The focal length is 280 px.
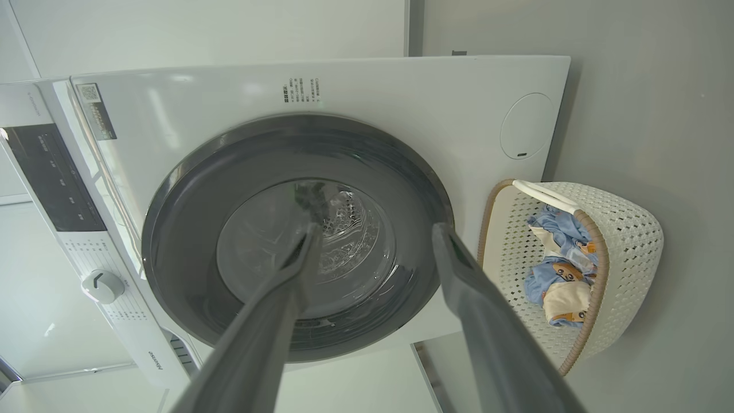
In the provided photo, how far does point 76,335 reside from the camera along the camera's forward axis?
1.197 m

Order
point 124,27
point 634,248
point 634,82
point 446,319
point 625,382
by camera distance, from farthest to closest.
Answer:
point 124,27 → point 446,319 → point 625,382 → point 634,82 → point 634,248

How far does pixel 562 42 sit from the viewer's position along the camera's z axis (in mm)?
451

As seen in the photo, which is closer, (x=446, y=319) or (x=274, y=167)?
(x=274, y=167)

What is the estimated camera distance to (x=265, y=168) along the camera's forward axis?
0.368m

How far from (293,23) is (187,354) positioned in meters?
0.934

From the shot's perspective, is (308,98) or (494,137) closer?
(308,98)

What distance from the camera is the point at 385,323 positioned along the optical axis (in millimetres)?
558

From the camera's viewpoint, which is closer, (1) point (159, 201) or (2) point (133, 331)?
(1) point (159, 201)

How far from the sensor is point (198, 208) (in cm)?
36.3

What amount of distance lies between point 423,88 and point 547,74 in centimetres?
20.4

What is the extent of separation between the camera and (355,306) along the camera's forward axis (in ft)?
1.856

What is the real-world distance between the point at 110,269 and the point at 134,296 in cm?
5.6

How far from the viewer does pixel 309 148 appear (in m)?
0.359

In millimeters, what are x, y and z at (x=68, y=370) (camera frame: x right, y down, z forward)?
(-1448, 712, 1294)

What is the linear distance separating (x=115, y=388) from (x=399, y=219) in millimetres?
1664

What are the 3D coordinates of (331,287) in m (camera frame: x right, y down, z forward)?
(-0.068, 0.121, 0.559)

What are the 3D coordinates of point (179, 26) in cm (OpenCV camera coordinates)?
(-54.5, -58.4, 80.8)

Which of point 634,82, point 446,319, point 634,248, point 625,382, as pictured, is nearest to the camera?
point 634,248

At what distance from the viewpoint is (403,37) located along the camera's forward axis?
948mm

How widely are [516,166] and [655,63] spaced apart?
208 millimetres

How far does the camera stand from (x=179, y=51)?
32.96 inches

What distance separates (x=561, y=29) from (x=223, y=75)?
0.524 meters
